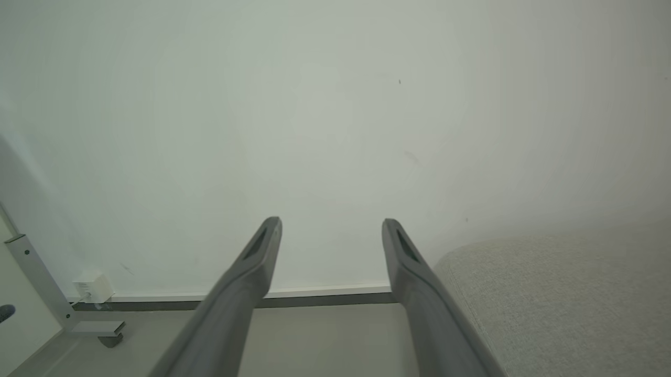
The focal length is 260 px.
Question: Find the real distance, not the image one, between the spot at pixel (171, 142) and the spot at pixel (145, 165). I need it in mm. Tell me briefly.
Answer: About 106 mm apart.

Question: What's the range from the camera to the spot at pixel (171, 142)? I need it in mm. Tell me briefly.
Answer: The camera is 631 mm from the spot at pixel (171, 142).

Question: Need to know the nearer one: the spot at pixel (597, 288) or the spot at pixel (333, 272). Tell me briefly.
Answer: Pretty sure it's the spot at pixel (597, 288).

Question: What's the depth to the spot at pixel (179, 250)? I need it in mm. Tell me briefly.
Answer: Roughly 761 mm from the viewpoint.

Question: depth of the spot at pixel (144, 63)
I need it in mm. Tell me briefly.
Answer: Approximately 563 mm.

Question: So how far away from us is the spot at pixel (295, 336) in this picture? I need it in mm. Tell me briefly.
Answer: 708 mm.

